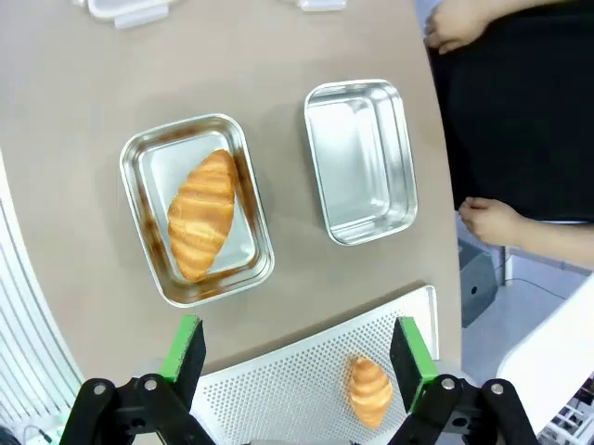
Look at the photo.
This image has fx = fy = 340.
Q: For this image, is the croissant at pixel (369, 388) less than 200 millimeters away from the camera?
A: nope
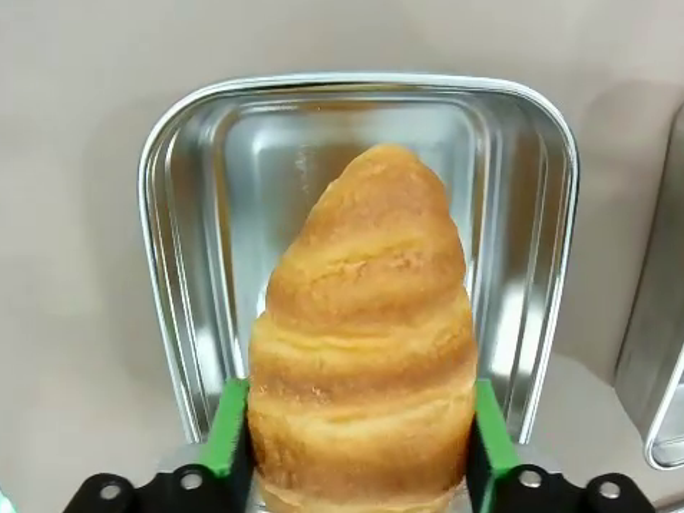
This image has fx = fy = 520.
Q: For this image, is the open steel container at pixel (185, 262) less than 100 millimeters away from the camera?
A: nope
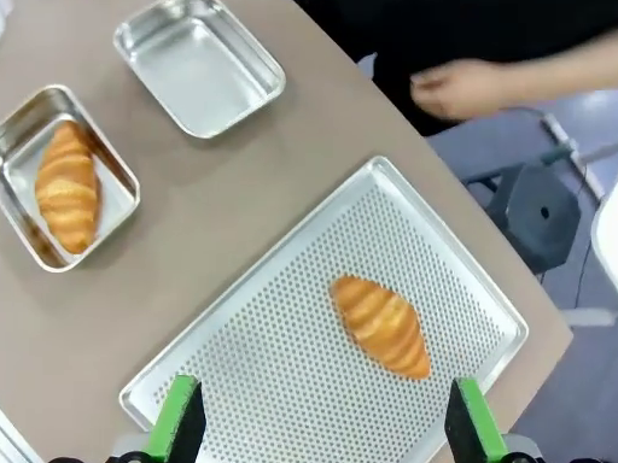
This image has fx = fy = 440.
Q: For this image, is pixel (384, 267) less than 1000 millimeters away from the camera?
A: yep
